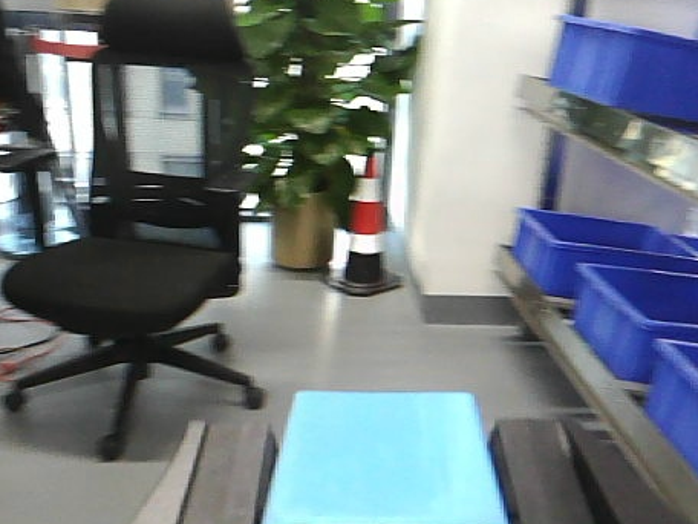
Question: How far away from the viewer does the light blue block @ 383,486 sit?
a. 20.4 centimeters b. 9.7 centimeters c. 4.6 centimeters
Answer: b

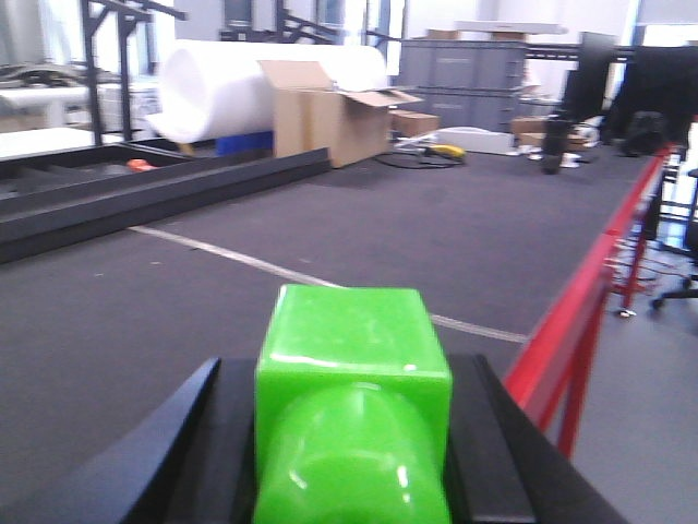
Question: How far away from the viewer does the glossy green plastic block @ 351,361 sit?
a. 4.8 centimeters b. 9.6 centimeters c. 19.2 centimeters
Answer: b

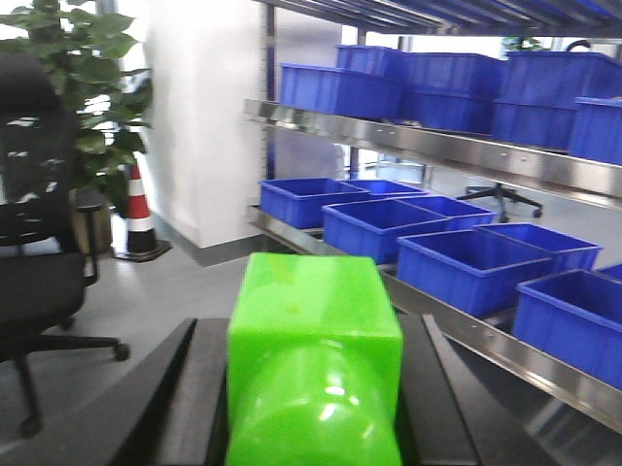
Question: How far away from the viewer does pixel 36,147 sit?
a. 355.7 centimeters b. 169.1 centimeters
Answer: b

